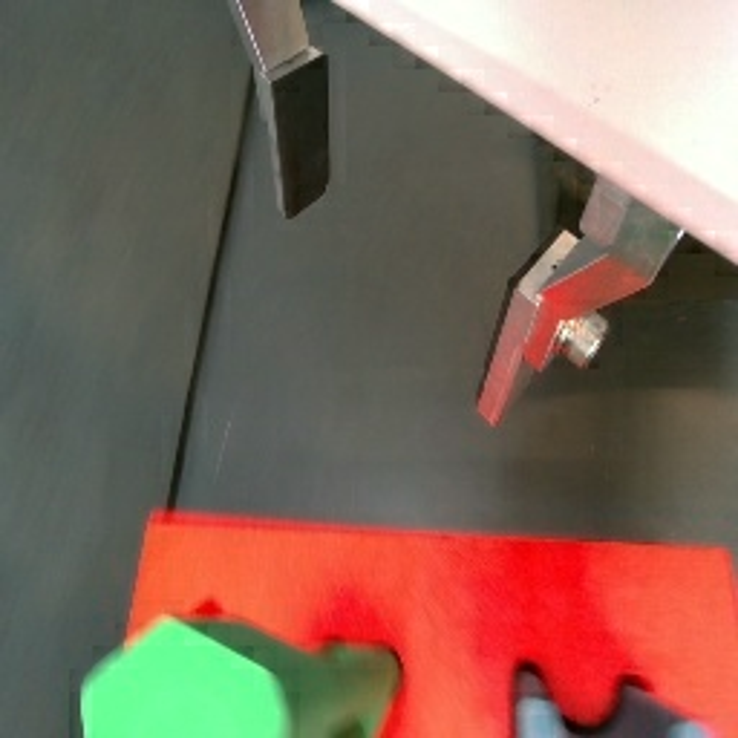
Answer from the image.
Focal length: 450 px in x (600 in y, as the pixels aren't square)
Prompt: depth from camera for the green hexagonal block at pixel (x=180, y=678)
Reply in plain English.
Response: It's 0.080 m away.

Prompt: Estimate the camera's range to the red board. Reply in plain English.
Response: It's 0.162 m away.

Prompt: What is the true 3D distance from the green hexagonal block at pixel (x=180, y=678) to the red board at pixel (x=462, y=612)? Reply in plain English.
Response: My estimate is 0.109 m.

